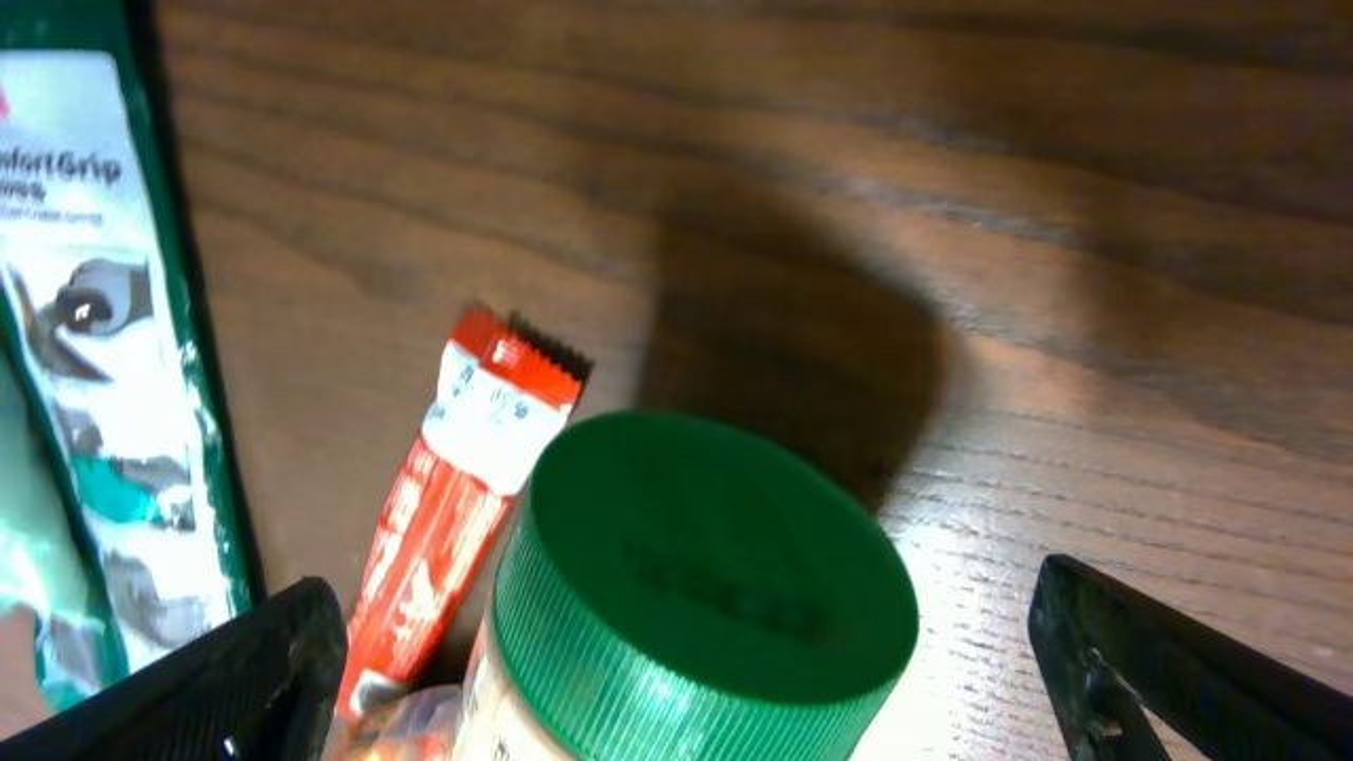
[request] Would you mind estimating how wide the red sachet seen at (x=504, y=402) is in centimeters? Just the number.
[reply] 2.8
